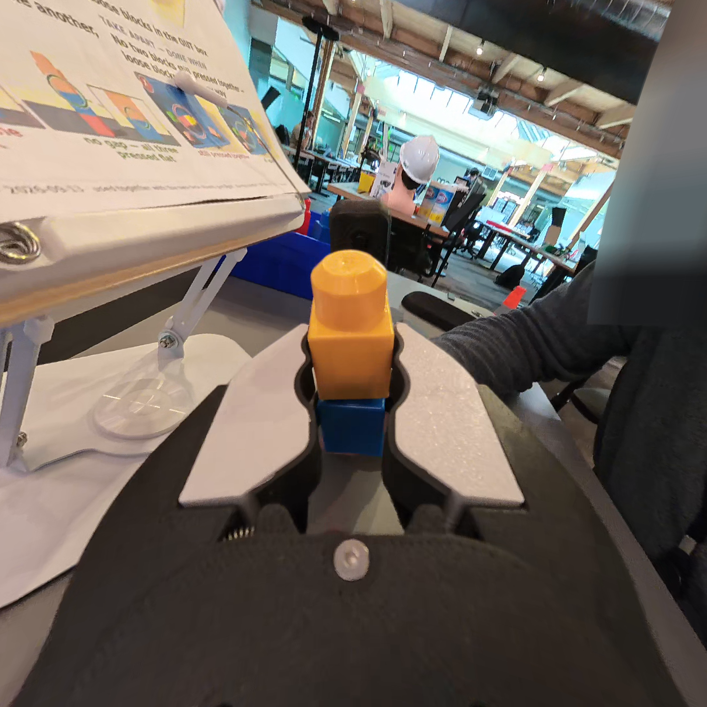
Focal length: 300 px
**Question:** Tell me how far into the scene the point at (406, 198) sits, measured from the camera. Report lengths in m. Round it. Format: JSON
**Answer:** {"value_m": 1.69}

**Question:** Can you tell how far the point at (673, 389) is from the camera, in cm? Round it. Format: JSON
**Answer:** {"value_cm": 30}

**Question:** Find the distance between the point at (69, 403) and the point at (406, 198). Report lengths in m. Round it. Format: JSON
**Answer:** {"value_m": 1.81}

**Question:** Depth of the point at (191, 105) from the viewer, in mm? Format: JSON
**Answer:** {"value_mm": 172}

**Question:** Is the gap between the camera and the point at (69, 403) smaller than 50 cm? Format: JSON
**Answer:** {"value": true}

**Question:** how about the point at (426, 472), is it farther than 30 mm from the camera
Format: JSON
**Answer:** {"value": true}

